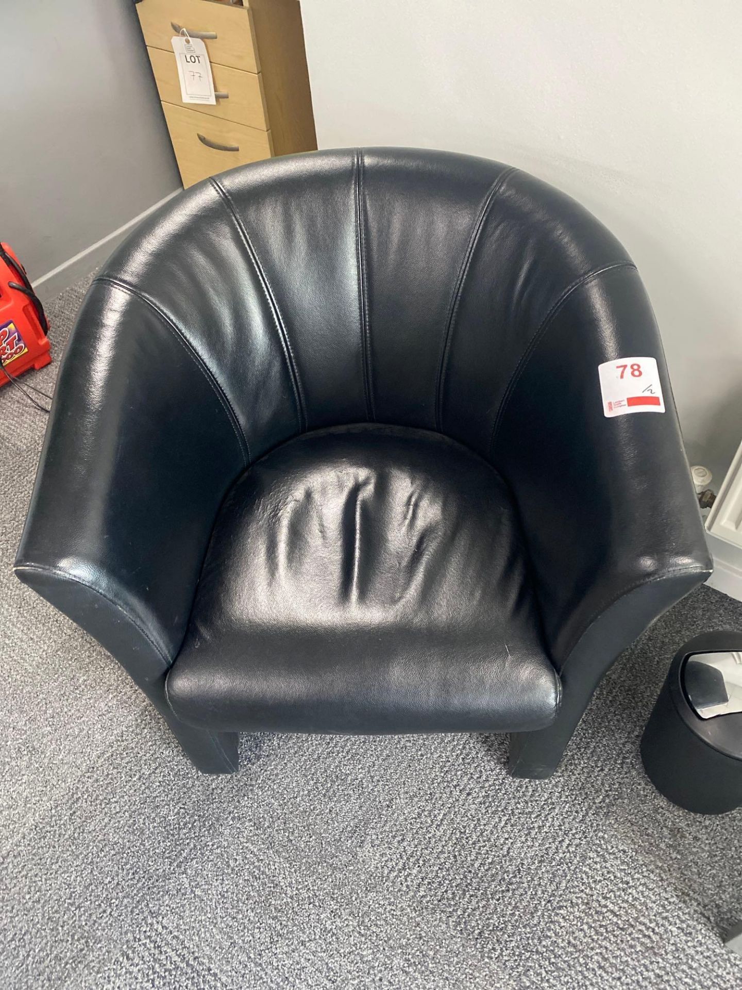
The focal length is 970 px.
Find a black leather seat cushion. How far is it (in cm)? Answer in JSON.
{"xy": [366, 595], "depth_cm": 110.3}
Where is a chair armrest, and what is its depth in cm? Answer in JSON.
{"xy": [599, 479], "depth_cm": 99.7}
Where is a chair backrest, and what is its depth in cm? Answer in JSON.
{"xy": [362, 287], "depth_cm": 118.4}
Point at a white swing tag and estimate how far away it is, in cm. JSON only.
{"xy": [193, 69], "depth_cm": 174.1}
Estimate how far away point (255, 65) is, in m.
1.635
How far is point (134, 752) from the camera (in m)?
1.333
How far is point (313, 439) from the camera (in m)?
1.273
